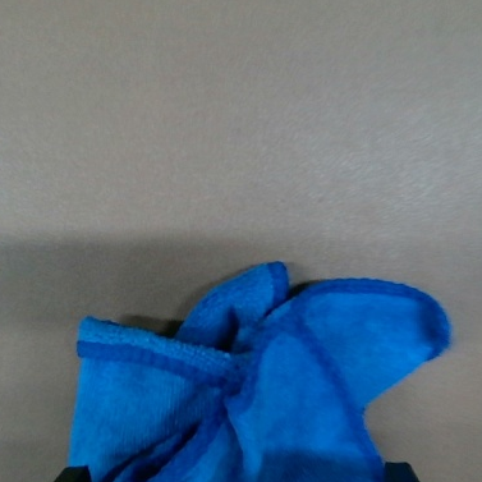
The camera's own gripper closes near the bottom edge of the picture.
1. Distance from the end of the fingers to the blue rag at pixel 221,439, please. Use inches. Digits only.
0.9
